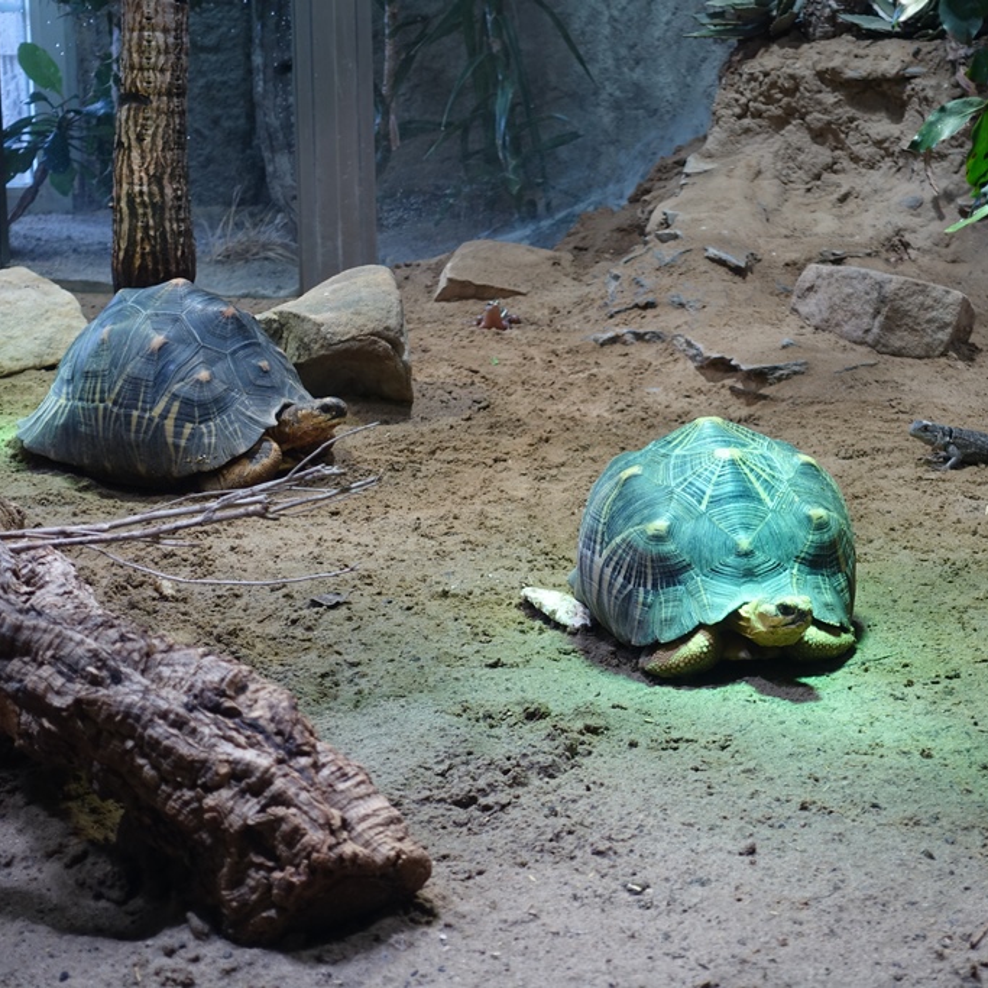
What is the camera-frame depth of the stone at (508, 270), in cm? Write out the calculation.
Edge pixels: (439, 275), (565, 270)
Actual size across the line of sight ≈ 21.0 cm
Apparent size = sqrt((565 - 439)^2 + (275 - 270)^2) = 126 px
Focal length ≈ 2390 px
Depth = focal length * actual size / apparent size = 2390 * 21.0 / 126 = 398.3 cm
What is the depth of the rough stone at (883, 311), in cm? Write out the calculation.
Edge pixels: (793, 294), (972, 331)
Actual size across the line of sight ≈ 27.3 cm
Apparent size = sqrt((972 - 793)^2 + (331 - 294)^2) = 183 px
Depth = focal length * actual size / apparent size = 2390 * 27.3 / 183 = 356.5 cm
